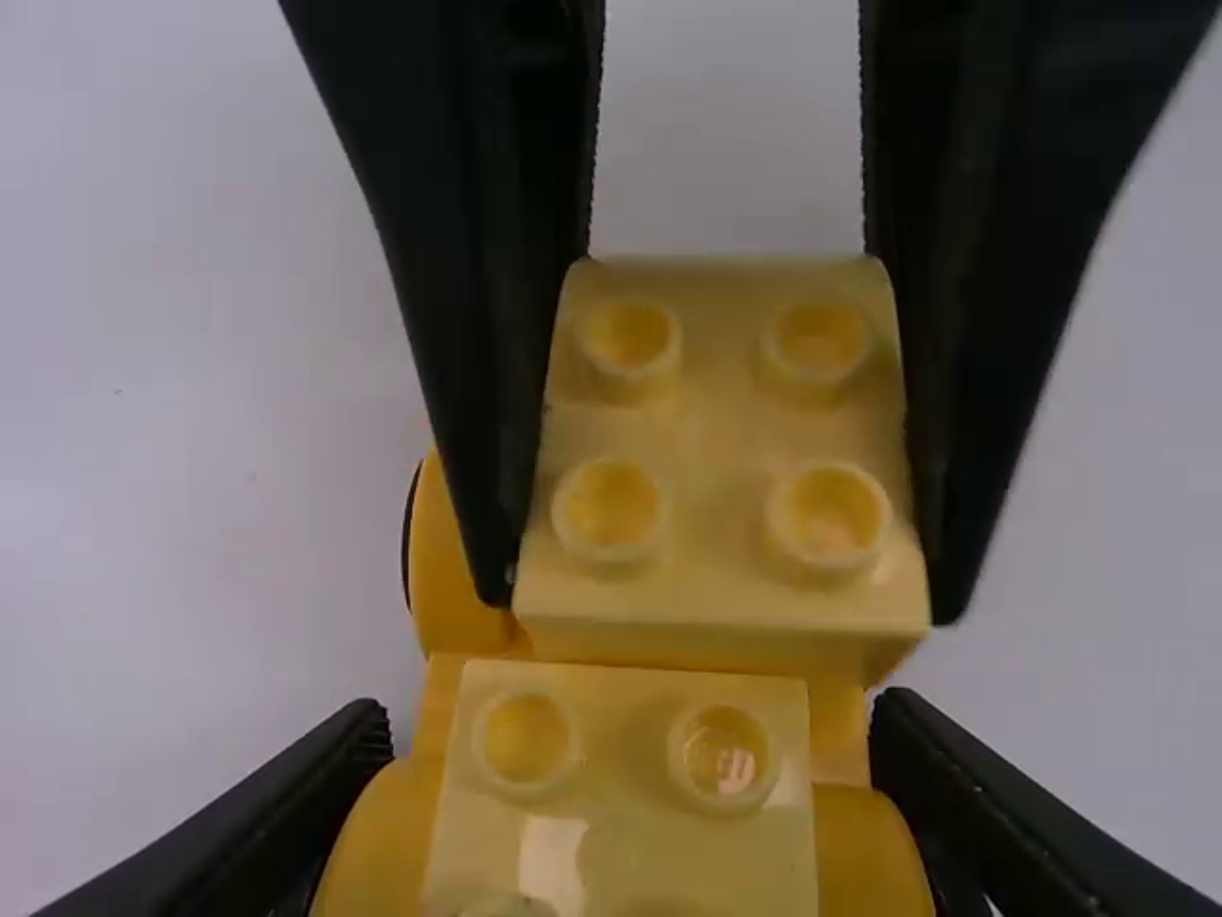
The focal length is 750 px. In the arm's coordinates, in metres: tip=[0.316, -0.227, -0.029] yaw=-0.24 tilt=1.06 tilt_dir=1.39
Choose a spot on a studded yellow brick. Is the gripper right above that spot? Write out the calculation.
Studded yellow brick: at (720, 459)
Where the gripper would land: (631, 736)
Gap right in the image ~ 0.012 m
Gap up in the image ~ 0.012 m
Image right, in the arm's axes = (cos(yaw), sin(yaw)) = (cos(-0.24), sin(-0.24)) = (0.971, -0.238)
Image up, in the arm's axes = (-sin(yaw), cos(yaw)) = (0.238, 0.971)
Move = gap right * image right + gap up * image up = 0.012 * (0.971, -0.238) + 0.012 * (0.238, 0.971) = (0.015, 0.009) m
New position = tip + move = (0.316, -0.227) + (0.015, 0.009) = (0.331, -0.218) m
Length of the move = sqrt(0.015**2 + 0.009**2) = 0.017 m
Lined up (within 0.02 m)? 0.017 < 0.02, so yes
